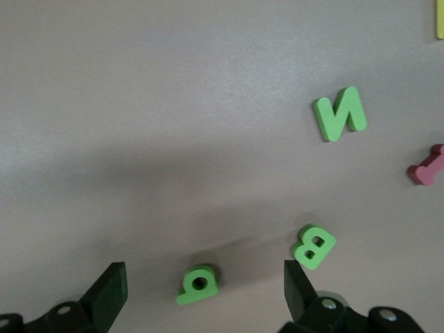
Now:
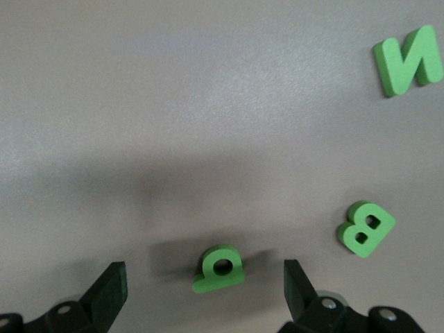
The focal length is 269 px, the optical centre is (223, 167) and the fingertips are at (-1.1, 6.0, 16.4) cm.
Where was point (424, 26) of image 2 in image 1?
[350, 86]
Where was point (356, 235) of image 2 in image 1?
[306, 252]
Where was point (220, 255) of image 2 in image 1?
[197, 274]
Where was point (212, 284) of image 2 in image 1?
[192, 296]
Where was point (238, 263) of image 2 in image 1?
[213, 281]
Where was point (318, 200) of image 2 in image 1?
[275, 223]
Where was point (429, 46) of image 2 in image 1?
[354, 102]
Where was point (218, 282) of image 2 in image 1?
[196, 295]
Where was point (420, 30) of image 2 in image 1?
[347, 89]
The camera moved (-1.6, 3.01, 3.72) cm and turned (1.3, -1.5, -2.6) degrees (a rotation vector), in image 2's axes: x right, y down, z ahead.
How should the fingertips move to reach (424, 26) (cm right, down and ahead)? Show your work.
Match in image 1: (350, 86)
Lens distortion: small
Without the rotation = (350, 86) rotated by (-1.3, 1.5, 2.6) degrees = (361, 98)
Shift in y = 98 - 26 = 72 px
Pixels from centre = 98 - 167 = -69 px
Depth = (focal length × move down - pixels from centre × move ahead) / shift = (269 × 3.01 - (-69) × 3.72) / 72 = (809.69 - (-256.68)) / 72 = 1066.37 / 72 = 14.8 cm
Right of the camera ≈ 11.2 cm
Down from the camera ≈ -7.8 cm
Offset = (right, down, depth) - fingertips = (11.2, -7.8, 14.8) - (-1.1, 6.0, 16.4) = (12.3, -13.8, -1.6) cm
Between the fingers? no
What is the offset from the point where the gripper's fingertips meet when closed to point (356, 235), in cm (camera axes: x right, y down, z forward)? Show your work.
Match in image 1: (306, 252)
Lens distortion: small
Without the rotation = (306, 252) rotated by (-1.3, 1.5, 2.6) degrees = (310, 263)
Shift in x = 310 - 356 = -46 px
Pixels from centre = 310 - 223 = 87 px
Depth = (focal length × move right - pixels from centre × move ahead) / shift = (269 × (-1.6) - 87 × 3.72) / (-46) = (-430.4 - 323.64) / (-46) = -754.04 / (-46) = 16.4 cm
Right of the camera = (x - centre x) × depth / focal length = (356 - 223) × 16.4 / 269 = 8.1 cm
Down from the camera = (y - centre y) × depth / focal length = (235 - 167) × 16.4 / 269 = 4.1 cm
Offset = (right, down, depth) - fingertips = (8.1, 4.1, 16.4) - (-1.1, 6.0, 16.4) = (9.2, -1.9, 0.0) cm
Between the fingers? no
